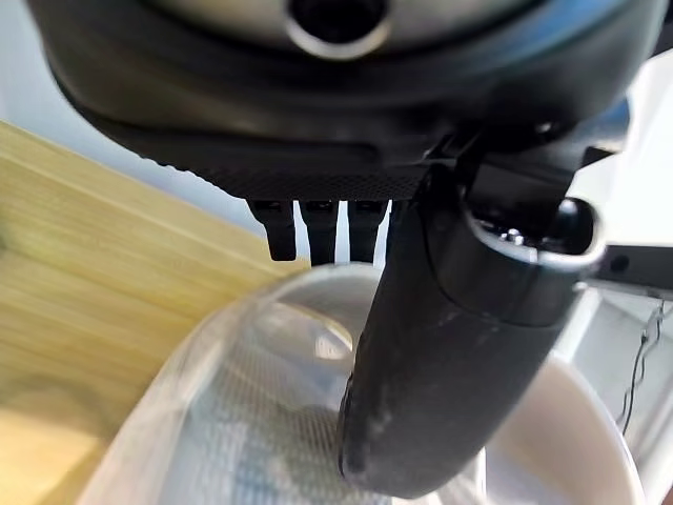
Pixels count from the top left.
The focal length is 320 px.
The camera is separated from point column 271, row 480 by 10.8 centimeters.
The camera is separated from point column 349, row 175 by 7.1 centimeters.
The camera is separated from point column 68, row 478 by 12.3 centimeters.
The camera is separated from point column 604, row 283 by 16.6 centimeters.
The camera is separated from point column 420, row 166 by 6.2 centimeters.
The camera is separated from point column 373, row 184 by 7.2 centimeters.
